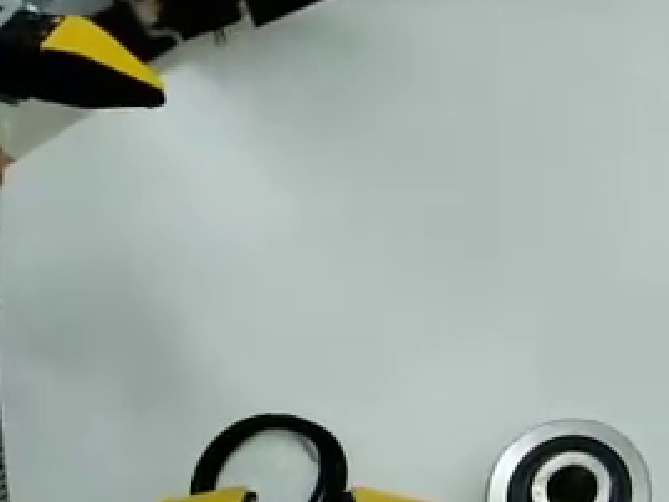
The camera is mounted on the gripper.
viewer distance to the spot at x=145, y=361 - 20 cm
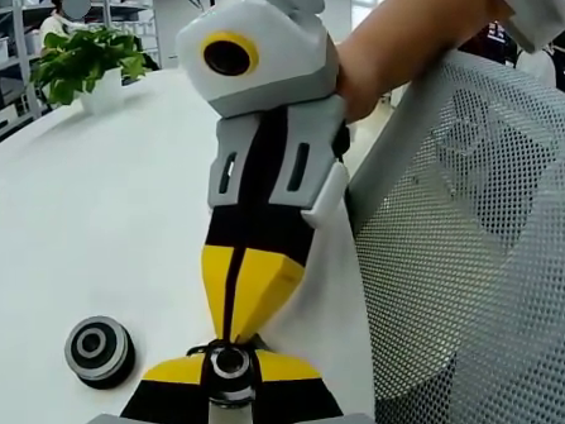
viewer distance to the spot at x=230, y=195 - 14 cm
